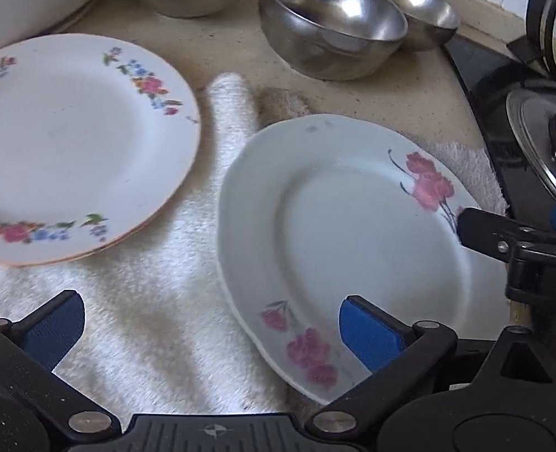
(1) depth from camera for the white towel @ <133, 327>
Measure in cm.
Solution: 16.2
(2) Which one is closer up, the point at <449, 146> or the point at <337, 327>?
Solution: point at <337, 327>
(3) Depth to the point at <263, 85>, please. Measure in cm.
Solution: 27.3
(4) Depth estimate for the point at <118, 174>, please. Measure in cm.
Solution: 19.8
